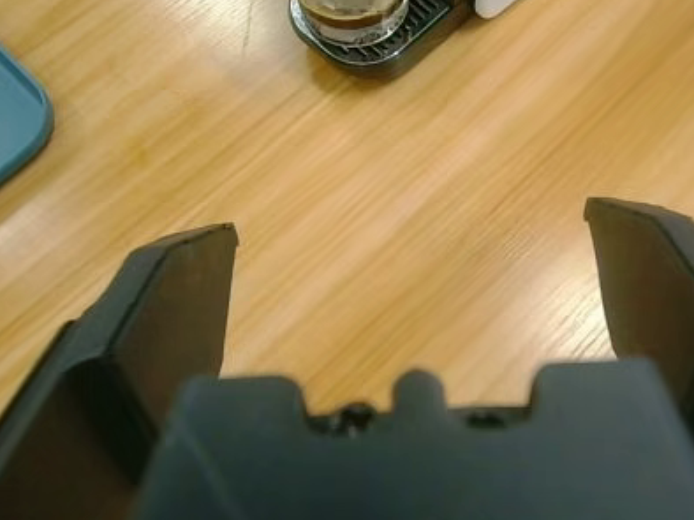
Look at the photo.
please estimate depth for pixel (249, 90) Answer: 33.5 cm
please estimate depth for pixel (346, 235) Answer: 29.5 cm
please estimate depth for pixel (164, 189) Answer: 31.8 cm
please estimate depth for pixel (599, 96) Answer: 30.6 cm
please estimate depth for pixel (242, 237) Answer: 30.2 cm
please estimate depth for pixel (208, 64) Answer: 34.5 cm
